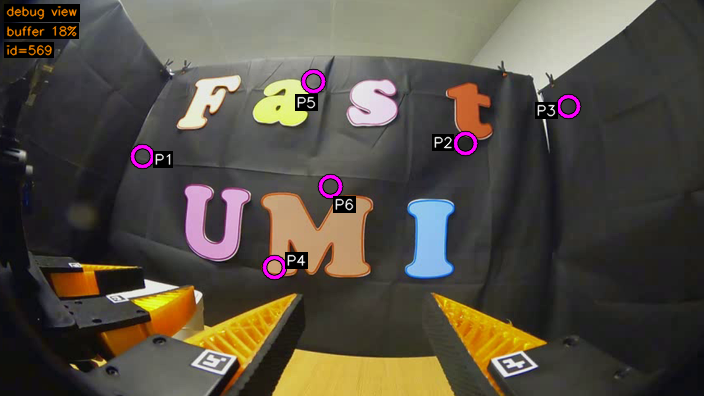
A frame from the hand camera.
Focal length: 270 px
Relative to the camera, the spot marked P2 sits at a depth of 87.5 cm.
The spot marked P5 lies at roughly 101.9 cm from the camera.
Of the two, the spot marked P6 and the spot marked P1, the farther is the spot marked P1.
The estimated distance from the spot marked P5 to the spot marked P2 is 66.5 cm.
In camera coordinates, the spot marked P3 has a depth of 80.4 cm.
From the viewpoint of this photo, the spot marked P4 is 79.6 cm away.
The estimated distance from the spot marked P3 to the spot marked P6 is 105.3 cm.
